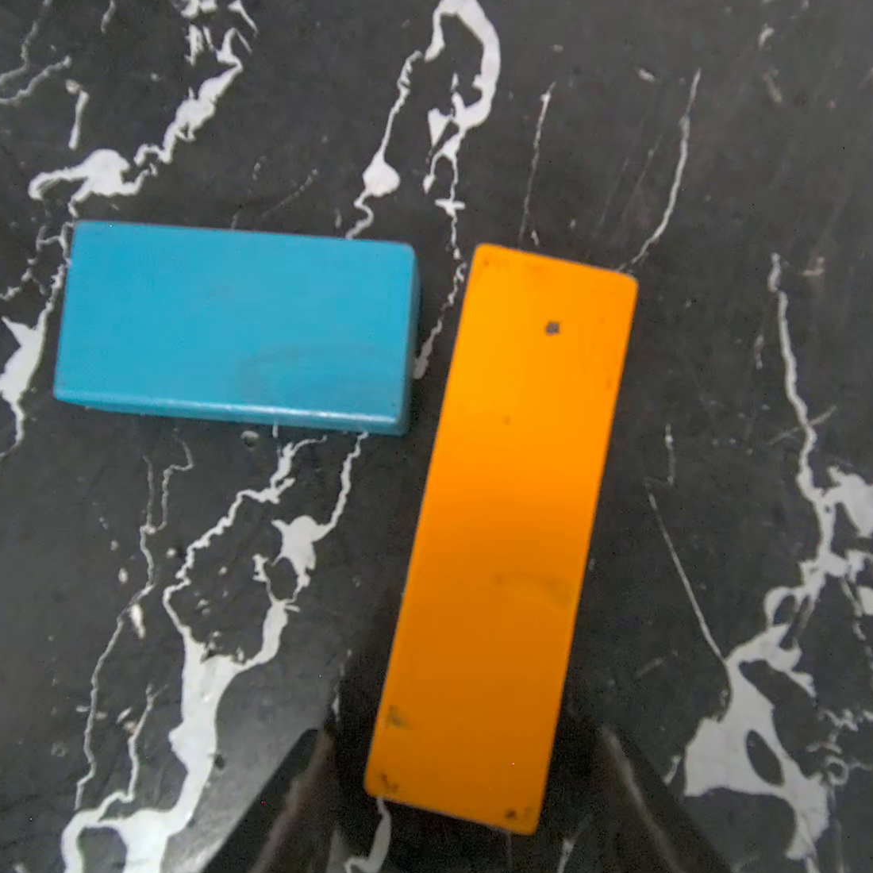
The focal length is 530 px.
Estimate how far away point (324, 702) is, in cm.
9.7
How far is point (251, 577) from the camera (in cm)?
9.9
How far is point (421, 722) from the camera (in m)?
0.083
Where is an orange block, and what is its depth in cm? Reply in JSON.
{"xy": [470, 704], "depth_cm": 8.3}
